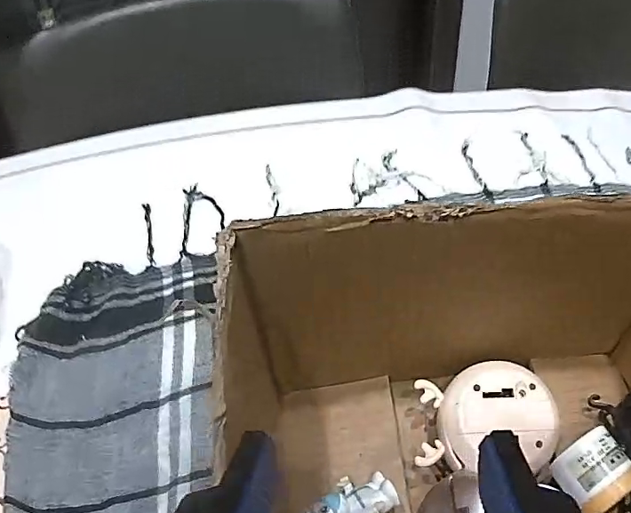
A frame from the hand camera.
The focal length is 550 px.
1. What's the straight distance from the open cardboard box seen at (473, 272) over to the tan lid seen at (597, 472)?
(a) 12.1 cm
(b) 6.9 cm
a
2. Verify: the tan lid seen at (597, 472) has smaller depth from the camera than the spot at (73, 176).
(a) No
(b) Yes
b
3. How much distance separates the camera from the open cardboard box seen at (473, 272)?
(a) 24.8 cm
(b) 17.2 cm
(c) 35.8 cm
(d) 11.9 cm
a
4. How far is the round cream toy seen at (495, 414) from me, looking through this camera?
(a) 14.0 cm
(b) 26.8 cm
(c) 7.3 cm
b
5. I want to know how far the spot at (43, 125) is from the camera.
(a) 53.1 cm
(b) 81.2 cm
a
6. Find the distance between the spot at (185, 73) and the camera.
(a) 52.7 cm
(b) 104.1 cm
a
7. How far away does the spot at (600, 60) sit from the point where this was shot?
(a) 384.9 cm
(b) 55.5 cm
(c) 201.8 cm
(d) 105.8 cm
b
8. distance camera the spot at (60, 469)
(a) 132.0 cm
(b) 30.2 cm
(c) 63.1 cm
b
